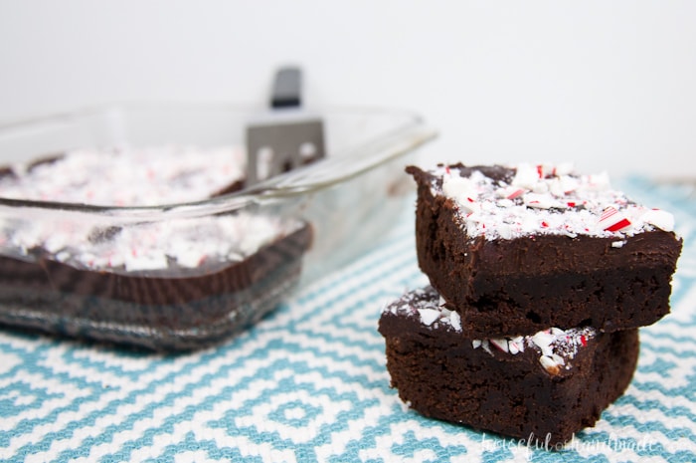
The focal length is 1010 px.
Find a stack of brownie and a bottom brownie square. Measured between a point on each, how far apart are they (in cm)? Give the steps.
Stack of brownie: at (525, 299), depth ≈ 25.2 cm
Bottom brownie square: at (504, 372), depth ≈ 25.7 cm
Difference across the image ≈ 2.0 cm
Depth difference = 25.7 − 25.2 = 0.5 cm
Total distance = √(difference across the image² + depth difference²) = √(2.0² + 0.5²) = 2.1 cm
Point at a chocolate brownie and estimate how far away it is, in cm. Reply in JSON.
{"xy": [542, 250], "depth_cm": 24.7}
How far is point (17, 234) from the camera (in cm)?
30.6
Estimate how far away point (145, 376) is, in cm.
29.6
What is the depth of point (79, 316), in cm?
30.8
